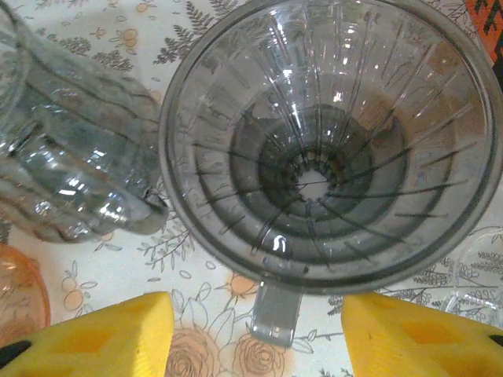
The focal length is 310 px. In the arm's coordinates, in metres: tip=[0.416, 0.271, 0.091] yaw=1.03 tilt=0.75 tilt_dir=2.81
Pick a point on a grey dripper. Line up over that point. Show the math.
Grey dripper: pixel (329, 150)
Spot straight below the gripper: (257, 305)
Offset right in the picture ≈ 0.030 m
Offset up in the picture ≈ 0.069 m
Picture right, in the arm's axes = (cos(yaw), sin(yaw)) = (cos(1.03), sin(1.03)) = (0.515, 0.857)
Picture up, in the arm's axes = (-sin(yaw), cos(yaw)) = (-0.857, 0.515)
Move = offset right × picture right + offset up × picture up = 0.030 × (0.515, 0.857) + 0.069 × (-0.857, 0.515) = (-0.044, 0.061) m
New position = tip + move = (0.416, 0.271) + (-0.044, 0.061) = (0.372, 0.332) m
Length of the move = √((-0.044)² + 0.061²) = 0.075 m
Lined up already (within 0.02 m)? 0.075 ≥ 0.02, so no
